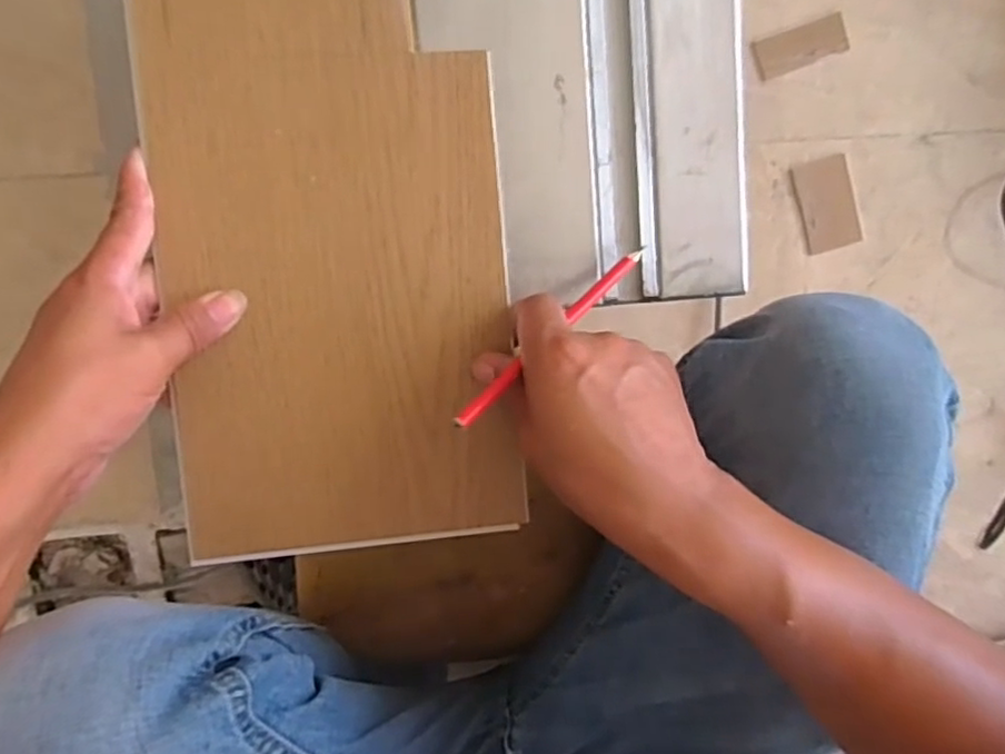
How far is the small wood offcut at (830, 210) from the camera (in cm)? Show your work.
Opposite edges: (815, 158), (837, 250)
Actual size ≈ 9.5 cm
Size in the image = √((837 - 815)² + (250 - 158)²) = 95 px
Focal length ≈ 710 px
Depth = focal length × actual size / size in the image = 710 × 9.5 / 95 = 71.0 cm
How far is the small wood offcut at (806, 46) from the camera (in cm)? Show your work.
Opposite edges: (753, 64), (846, 30)
Actual size ≈ 9.7 cm
Size in the image = √((846 - 753)² + (64 - 30)²) = 99 px
Depth = focal length × actual size / size in the image = 710 × 9.7 / 99 = 69.6 cm
